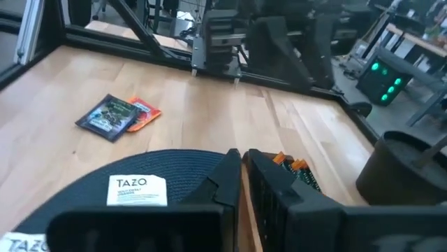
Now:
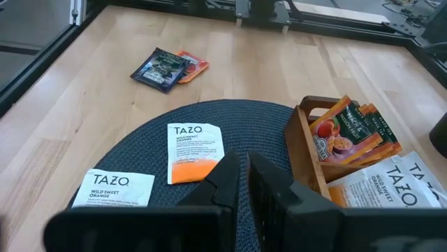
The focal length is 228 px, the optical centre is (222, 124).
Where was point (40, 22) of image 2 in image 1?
out of view
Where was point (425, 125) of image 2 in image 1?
[353, 174]
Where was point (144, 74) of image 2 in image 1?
[91, 121]
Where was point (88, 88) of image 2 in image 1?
[23, 134]
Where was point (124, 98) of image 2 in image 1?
[65, 146]
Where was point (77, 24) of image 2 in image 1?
[23, 63]
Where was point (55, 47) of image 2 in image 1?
out of view
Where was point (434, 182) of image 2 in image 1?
hidden
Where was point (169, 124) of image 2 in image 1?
[111, 176]
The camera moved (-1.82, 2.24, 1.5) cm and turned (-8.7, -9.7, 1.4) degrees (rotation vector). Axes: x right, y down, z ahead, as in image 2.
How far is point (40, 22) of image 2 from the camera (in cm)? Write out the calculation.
Match in image 1: out of view, so can't triangulate
Depth ≈ 187.1 cm
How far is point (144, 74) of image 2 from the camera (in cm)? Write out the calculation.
Match in image 1: (91, 121)
Lens distortion: small
With the camera's turn undone = (91, 121) rotated by (8.7, 9.7, -1.4) degrees = (137, 90)
Parallax in y = 90 − 74 = 16 px
Pixels from centre = 90 − 124 = -34 px
Depth = (focal length × move down − pixels from centre × move ahead) ÷ parallax = (228 × 2.24 − (-34) × 1.5) ÷ 16 = (510.72 − (-51)) ÷ 16 = 561.72 ÷ 16 = 35.1 cm
